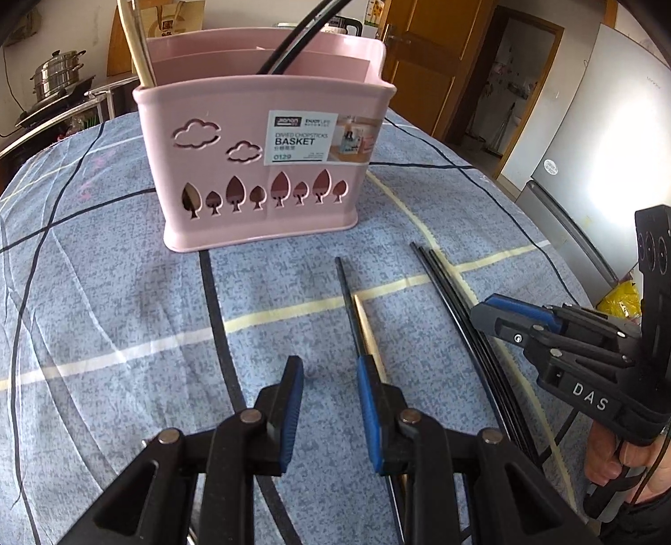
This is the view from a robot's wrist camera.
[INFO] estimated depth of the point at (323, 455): 4.1 inches
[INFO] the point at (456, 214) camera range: 10.0 inches
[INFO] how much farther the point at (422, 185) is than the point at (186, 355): 6.3 inches
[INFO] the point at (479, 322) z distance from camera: 6.1 inches
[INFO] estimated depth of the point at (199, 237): 6.5 inches
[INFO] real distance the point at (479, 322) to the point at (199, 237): 7.5 inches
